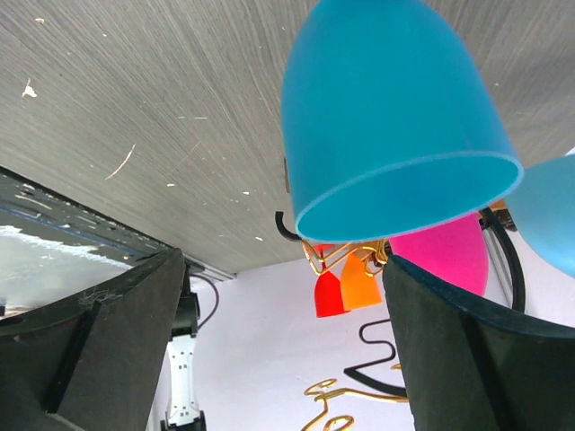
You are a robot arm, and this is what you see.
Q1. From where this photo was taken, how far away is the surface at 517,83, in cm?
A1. 35.8 centimetres

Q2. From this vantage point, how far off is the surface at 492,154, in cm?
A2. 9.8 centimetres

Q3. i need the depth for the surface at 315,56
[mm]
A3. 122 millimetres

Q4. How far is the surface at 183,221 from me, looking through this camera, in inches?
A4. 21.7 inches

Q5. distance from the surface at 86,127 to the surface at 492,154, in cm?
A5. 31.7 centimetres

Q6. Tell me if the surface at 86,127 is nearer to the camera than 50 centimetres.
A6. yes

